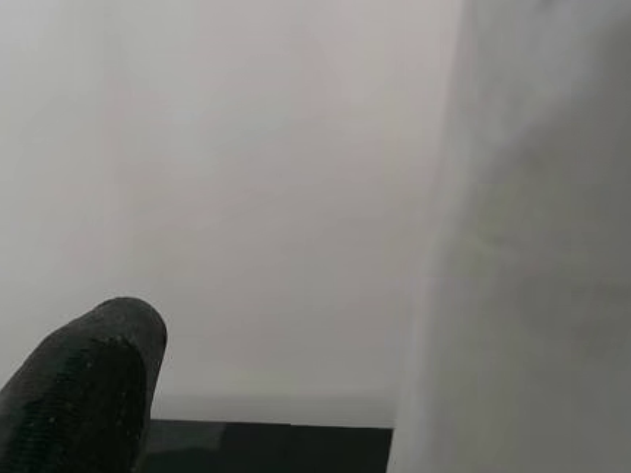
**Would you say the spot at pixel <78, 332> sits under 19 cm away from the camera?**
Yes

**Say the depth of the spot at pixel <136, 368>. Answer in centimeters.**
About 8.5 cm

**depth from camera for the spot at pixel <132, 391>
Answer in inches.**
About 3.2 in

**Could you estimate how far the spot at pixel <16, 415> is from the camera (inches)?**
About 2.7 in

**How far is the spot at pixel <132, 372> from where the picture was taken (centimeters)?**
About 8.3 cm

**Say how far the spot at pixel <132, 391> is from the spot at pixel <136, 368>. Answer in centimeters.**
About 0.4 cm

